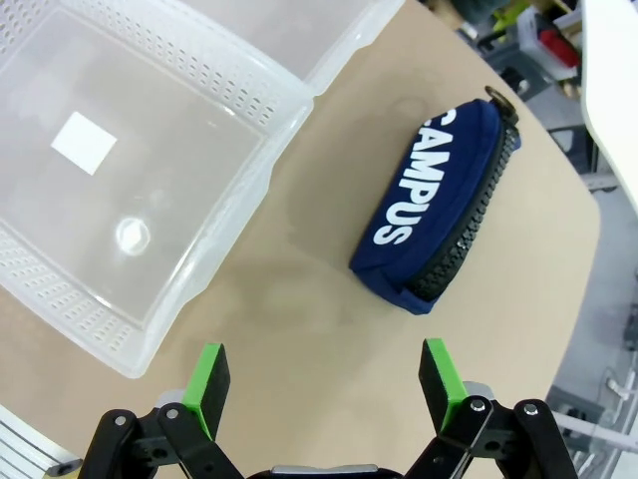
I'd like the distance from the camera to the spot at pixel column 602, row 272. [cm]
194.9 cm or so.
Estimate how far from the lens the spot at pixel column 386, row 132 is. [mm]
Maybe 334 mm.
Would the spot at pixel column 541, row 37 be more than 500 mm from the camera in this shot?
Yes
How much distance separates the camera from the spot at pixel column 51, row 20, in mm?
Somewhere near 220 mm.
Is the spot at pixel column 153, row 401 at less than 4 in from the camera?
No
